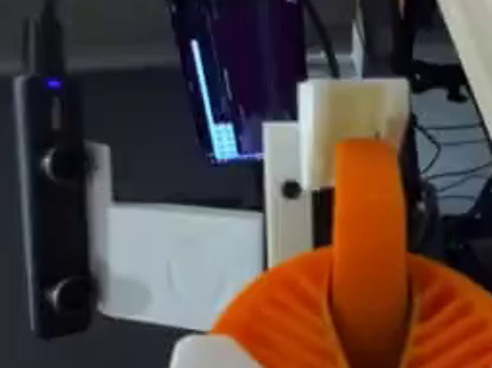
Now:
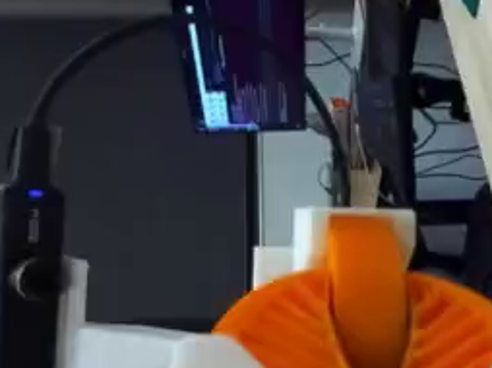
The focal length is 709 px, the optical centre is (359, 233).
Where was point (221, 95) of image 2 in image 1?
[229, 126]
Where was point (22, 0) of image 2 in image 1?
hidden
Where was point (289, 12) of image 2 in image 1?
[289, 40]
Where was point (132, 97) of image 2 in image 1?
[143, 141]
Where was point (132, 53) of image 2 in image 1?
[141, 99]
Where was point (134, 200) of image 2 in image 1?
hidden
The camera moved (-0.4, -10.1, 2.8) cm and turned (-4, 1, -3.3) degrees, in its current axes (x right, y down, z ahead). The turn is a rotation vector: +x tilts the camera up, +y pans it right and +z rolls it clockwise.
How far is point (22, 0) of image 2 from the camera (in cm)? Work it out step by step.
Same point in image 1: hidden, so can't triangulate
Depth ≈ 355.9 cm
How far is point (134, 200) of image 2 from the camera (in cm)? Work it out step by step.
Same point in image 1: hidden, so can't triangulate
Depth ≈ 295.0 cm
